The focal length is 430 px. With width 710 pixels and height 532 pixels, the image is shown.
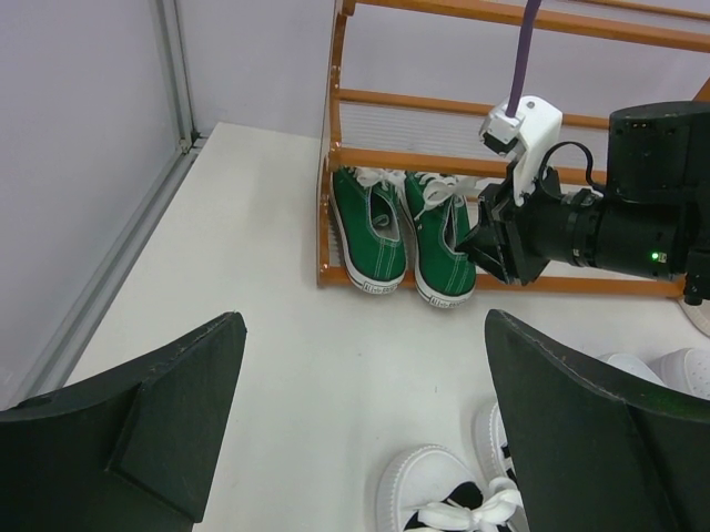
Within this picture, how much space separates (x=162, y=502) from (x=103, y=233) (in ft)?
1.733

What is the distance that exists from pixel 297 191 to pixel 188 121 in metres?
0.243

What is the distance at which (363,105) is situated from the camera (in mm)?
518

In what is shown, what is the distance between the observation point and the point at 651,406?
0.223 ft

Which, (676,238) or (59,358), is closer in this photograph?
(676,238)

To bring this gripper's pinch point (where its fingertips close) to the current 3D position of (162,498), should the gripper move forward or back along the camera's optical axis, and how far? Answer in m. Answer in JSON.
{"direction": "back", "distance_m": 0.058}

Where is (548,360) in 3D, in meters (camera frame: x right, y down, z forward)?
(0.042, 0.021, 0.097)

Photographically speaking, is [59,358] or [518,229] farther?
[59,358]

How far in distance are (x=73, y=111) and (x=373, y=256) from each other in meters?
0.345

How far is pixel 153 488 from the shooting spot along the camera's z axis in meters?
0.087

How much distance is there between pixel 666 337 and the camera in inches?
21.23

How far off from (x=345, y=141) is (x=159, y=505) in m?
0.460

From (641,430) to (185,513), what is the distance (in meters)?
0.098

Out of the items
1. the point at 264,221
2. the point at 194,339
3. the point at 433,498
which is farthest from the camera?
the point at 264,221

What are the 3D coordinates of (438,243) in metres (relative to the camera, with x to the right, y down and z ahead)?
(0.084, -0.025, 0.468)

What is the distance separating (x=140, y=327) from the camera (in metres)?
0.445

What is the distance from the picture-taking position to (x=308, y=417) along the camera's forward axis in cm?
40.7

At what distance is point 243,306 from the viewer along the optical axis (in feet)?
1.573

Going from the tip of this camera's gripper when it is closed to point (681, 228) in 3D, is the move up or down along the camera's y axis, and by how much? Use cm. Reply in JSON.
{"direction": "up", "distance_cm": 4.4}

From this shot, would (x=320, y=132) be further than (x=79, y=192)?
Yes

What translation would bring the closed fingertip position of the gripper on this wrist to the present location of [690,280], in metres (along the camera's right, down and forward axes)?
(0.211, -0.010, 0.126)

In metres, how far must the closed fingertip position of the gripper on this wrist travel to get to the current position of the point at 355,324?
0.338

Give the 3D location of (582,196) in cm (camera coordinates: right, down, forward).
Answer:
(17.3, -5.5, 33.5)

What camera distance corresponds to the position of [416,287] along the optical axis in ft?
1.656

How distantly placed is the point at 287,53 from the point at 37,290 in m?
0.448

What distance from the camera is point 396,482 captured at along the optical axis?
0.345 metres

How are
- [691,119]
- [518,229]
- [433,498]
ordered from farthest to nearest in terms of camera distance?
[518,229] > [433,498] > [691,119]
